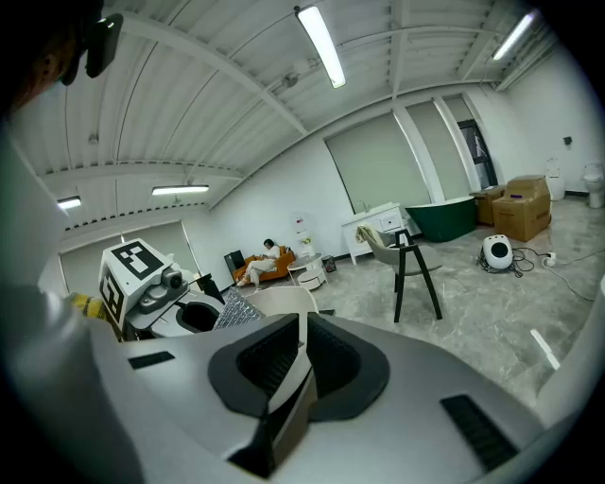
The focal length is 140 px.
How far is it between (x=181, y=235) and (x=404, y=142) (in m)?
5.92

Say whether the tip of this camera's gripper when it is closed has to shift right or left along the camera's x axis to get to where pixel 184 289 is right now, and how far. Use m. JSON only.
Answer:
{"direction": "left", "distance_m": 0.153}

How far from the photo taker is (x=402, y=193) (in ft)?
7.67

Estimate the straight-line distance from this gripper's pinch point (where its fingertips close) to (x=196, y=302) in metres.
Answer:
0.15

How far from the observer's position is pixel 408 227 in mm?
2340

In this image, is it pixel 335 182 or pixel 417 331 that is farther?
pixel 335 182

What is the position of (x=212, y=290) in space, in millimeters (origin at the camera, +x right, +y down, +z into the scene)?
(-316, 165, 433)

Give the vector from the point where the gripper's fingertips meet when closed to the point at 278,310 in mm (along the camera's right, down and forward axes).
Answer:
(-52, 105, 208)

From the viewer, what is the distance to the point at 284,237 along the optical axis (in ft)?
11.30

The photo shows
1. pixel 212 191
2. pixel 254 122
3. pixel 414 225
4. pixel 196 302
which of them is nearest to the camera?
pixel 196 302

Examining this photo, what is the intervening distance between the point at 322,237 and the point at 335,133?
223.2 centimetres

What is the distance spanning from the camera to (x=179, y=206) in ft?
11.04

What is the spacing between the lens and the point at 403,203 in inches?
93.38

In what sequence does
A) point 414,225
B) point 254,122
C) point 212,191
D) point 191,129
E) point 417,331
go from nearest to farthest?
point 417,331 < point 191,129 < point 254,122 < point 414,225 < point 212,191

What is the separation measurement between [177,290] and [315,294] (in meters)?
1.98

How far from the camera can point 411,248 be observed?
760 mm

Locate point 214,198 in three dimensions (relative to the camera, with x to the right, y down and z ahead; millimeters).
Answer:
(-2777, -1406, 3915)

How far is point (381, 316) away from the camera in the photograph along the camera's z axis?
3.569 ft

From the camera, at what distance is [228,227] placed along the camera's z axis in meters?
4.10

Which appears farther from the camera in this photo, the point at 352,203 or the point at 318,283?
the point at 352,203

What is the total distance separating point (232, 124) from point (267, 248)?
2647 millimetres

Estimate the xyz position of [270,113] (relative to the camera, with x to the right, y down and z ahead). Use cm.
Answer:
(-53.1, -210.2, 182.4)

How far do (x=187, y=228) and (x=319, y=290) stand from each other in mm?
4130

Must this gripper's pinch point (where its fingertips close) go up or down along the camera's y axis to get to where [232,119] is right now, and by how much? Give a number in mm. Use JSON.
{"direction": "up", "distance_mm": 1910}

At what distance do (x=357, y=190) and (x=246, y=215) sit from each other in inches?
113.29

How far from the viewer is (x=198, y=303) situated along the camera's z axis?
0.511 ft

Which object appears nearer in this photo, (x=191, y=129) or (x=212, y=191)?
(x=191, y=129)
